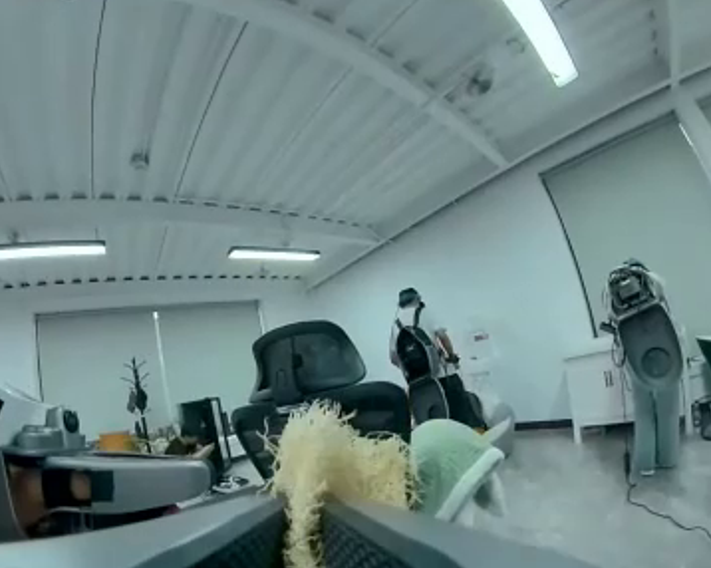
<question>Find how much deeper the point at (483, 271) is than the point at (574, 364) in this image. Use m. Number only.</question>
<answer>1.12</answer>
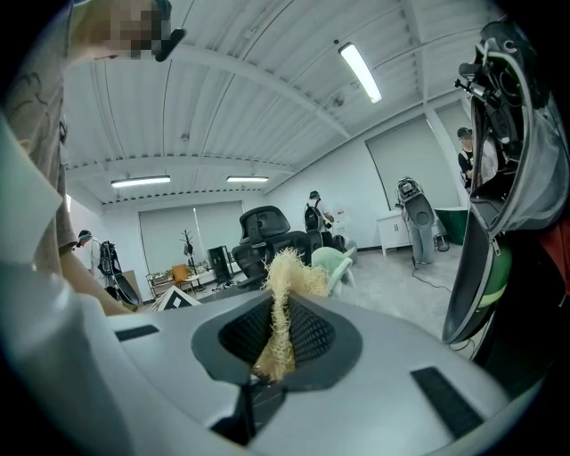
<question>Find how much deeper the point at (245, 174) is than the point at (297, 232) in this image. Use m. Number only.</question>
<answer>3.00</answer>
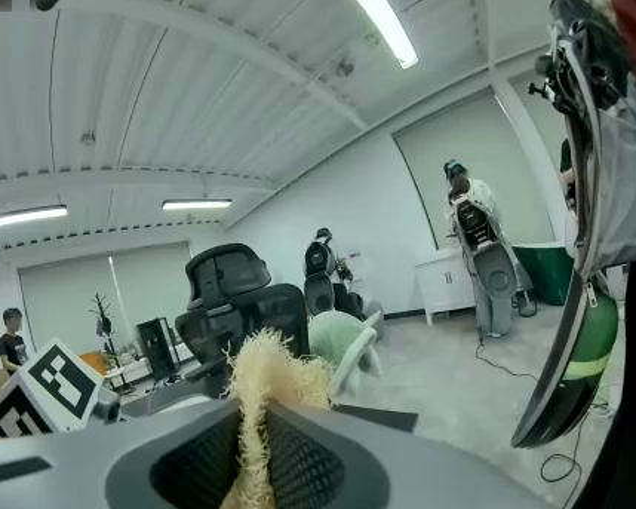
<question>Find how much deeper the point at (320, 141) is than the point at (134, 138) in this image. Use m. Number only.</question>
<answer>1.73</answer>
